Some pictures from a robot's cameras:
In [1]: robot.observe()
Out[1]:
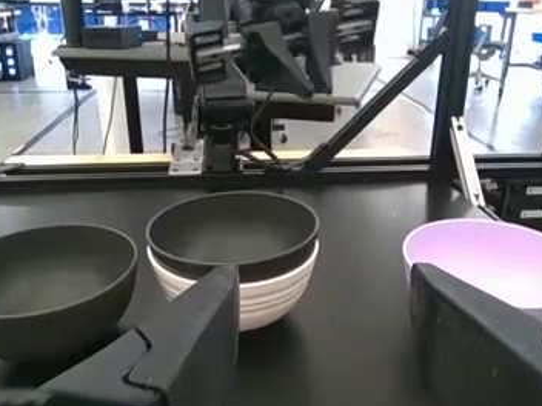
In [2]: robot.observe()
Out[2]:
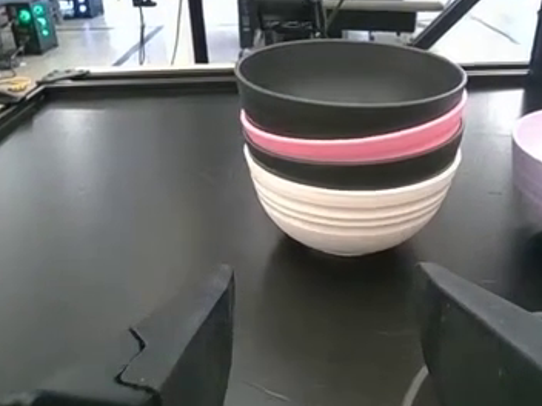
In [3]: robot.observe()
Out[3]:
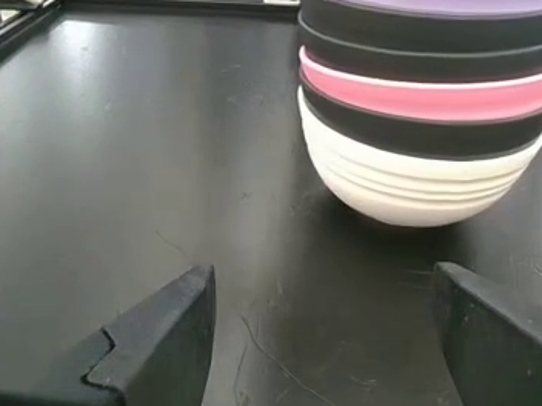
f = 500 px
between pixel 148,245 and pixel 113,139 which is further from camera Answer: pixel 113,139
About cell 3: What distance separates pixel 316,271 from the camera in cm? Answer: 29.5 cm
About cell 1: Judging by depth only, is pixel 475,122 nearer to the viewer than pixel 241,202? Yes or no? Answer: no
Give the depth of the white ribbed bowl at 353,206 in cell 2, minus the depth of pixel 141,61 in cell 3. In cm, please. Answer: -25.1 cm
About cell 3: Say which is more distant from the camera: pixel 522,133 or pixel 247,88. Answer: pixel 247,88
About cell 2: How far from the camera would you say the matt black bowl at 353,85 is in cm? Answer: 39.5 cm
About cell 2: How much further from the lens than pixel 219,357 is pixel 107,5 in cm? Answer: 568.9 cm
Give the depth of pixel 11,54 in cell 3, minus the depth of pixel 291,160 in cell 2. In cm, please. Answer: 26.0 cm
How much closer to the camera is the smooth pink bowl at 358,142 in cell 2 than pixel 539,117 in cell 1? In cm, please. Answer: 392.7 cm
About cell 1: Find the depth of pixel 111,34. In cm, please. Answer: 130.1 cm
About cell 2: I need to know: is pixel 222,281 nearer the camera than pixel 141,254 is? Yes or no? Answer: yes
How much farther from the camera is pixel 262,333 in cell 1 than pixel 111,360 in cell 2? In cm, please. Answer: 38.8 cm
